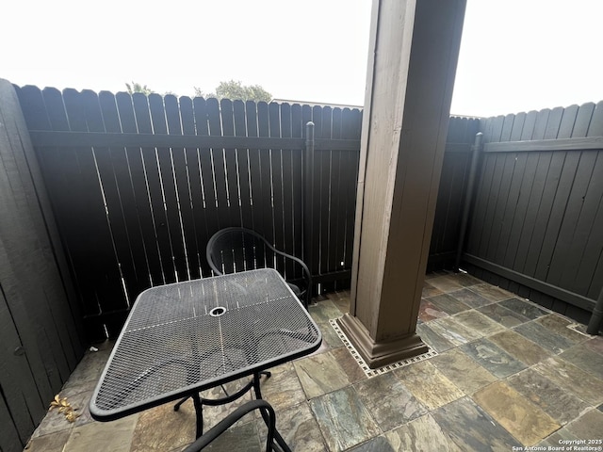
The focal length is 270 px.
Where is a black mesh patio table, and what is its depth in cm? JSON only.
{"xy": [203, 342], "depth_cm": 92.6}
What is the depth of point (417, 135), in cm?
129.1
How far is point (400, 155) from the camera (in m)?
1.295
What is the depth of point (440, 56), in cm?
122.1
